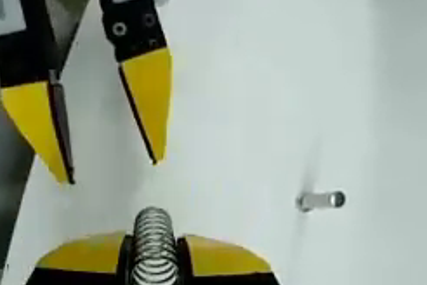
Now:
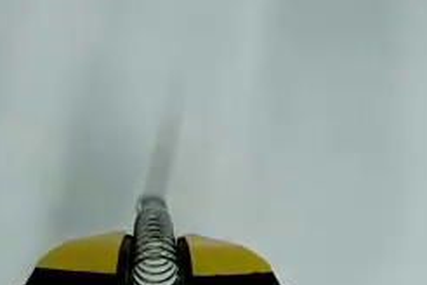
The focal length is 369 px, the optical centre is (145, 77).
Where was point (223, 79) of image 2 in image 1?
[342, 112]
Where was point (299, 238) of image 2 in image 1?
[389, 224]
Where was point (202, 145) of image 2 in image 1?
[331, 157]
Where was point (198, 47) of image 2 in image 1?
[327, 90]
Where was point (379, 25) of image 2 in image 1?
out of view
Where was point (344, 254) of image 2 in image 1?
[416, 237]
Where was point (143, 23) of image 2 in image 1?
[291, 71]
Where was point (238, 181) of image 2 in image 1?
[353, 182]
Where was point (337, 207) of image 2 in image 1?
[411, 202]
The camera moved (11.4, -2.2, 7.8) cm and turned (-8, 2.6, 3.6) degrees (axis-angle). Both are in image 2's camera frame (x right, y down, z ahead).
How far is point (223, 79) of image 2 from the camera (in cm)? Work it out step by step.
Same point in image 1: (342, 112)
Lens distortion: too large to triangulate
Depth by eye ≈ 22.2 cm
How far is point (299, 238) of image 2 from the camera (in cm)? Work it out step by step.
Same point in image 1: (389, 224)
Lens distortion: too large to triangulate
Depth by eye ≈ 20.1 cm
